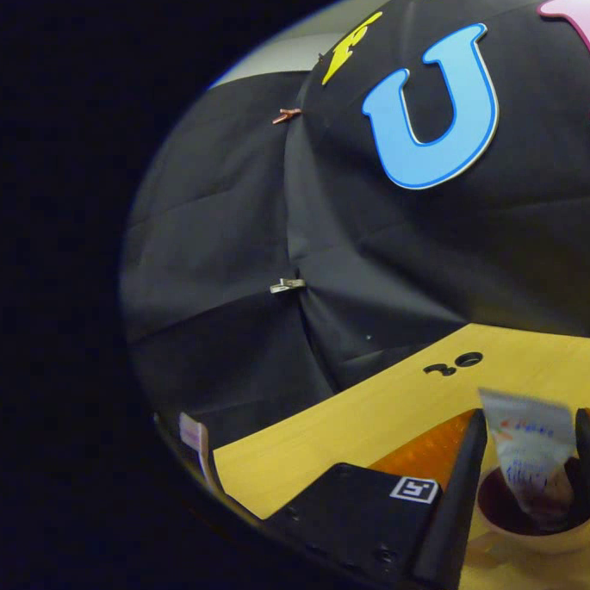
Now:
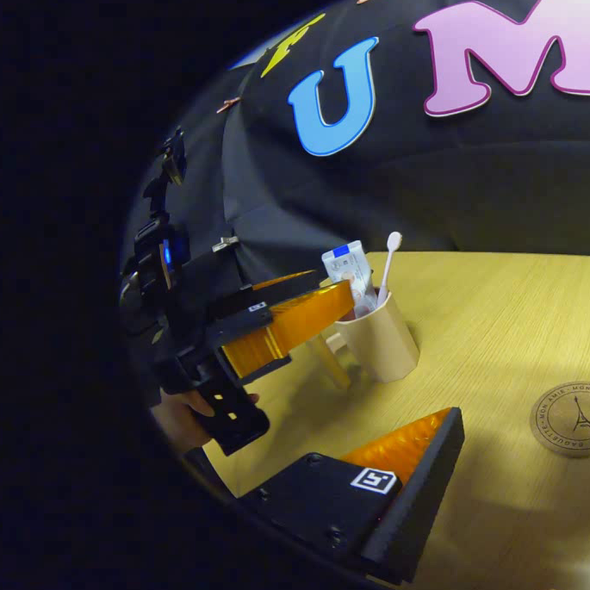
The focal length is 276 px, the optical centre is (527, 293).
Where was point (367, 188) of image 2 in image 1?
[483, 242]
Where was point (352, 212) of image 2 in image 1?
[456, 272]
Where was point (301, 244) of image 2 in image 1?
[386, 303]
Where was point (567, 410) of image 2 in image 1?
out of view
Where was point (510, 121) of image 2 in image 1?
out of view
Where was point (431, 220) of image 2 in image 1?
[582, 298]
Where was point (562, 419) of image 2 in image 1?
out of view
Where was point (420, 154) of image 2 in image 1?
[582, 197]
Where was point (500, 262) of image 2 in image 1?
out of view
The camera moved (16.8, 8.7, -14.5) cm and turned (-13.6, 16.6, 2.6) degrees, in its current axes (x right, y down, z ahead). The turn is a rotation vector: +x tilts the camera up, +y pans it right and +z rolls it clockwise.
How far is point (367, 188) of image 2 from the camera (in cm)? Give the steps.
Same point in image 1: (483, 242)
Lens distortion: too large to triangulate
Depth ≈ 50.5 cm
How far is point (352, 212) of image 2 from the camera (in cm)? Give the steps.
Same point in image 1: (456, 272)
Lens distortion: too large to triangulate
Depth ≈ 57.3 cm
